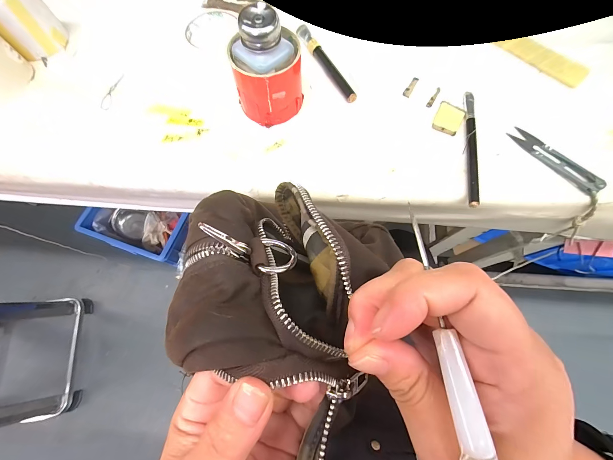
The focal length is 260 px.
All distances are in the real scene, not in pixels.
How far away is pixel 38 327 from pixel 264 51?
1447mm

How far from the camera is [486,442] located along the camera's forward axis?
0.295ft

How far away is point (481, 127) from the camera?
312mm

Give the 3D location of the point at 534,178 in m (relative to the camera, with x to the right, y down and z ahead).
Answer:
(0.246, -0.056, 0.283)

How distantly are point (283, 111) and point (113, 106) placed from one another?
8.86 inches

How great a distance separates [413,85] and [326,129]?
0.122 m

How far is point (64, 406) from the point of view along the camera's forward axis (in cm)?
86.3

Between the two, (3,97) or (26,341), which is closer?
(3,97)

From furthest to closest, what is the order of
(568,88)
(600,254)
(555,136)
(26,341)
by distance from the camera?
1. (26,341)
2. (600,254)
3. (568,88)
4. (555,136)

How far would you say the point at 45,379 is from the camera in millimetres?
1095

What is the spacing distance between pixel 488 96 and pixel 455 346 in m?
0.354

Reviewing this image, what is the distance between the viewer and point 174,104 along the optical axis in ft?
1.150

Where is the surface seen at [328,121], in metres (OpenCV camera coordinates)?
(0.028, -0.139, 0.337)

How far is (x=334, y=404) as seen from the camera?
0.123 metres

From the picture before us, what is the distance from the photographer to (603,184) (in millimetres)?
261

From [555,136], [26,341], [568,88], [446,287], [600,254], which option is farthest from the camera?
[26,341]

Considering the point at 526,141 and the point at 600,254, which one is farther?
the point at 600,254

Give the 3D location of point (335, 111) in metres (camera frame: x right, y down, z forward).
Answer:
(0.037, -0.153, 0.340)

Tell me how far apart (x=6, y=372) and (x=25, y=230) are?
0.555 m

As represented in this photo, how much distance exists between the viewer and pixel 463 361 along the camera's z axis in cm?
9.8

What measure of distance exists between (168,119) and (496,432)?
1.333 ft

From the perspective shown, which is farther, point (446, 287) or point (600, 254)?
point (600, 254)

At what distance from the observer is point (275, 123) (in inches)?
13.07
